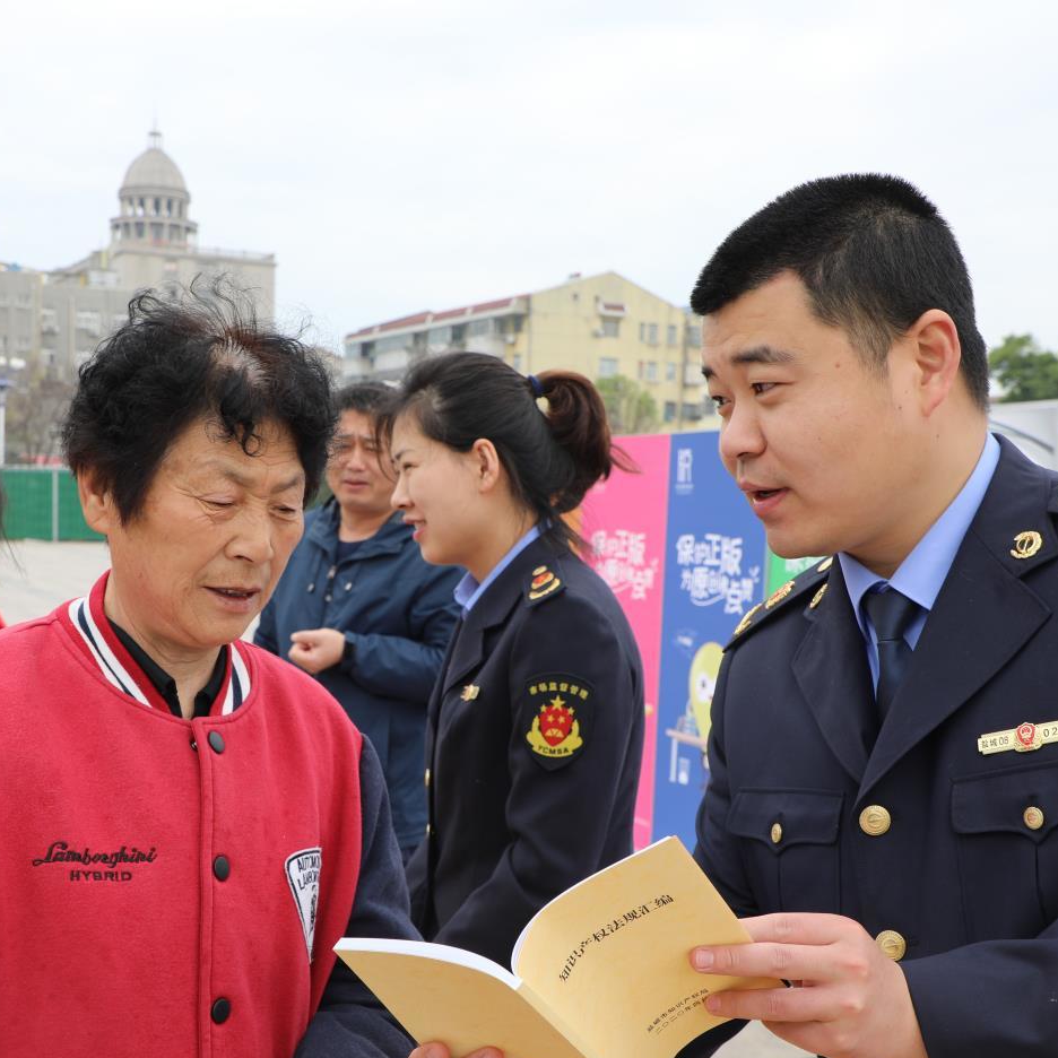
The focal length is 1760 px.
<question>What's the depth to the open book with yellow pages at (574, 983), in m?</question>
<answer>1.111</answer>
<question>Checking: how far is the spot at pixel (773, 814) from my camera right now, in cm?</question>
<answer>134.7</answer>
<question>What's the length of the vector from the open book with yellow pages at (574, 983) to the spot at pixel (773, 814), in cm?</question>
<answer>30.4</answer>
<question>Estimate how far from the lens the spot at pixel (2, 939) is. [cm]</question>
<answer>121.7</answer>
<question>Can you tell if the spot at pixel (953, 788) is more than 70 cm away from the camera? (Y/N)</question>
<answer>Y</answer>
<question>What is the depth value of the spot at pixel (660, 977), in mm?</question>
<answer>1130</answer>
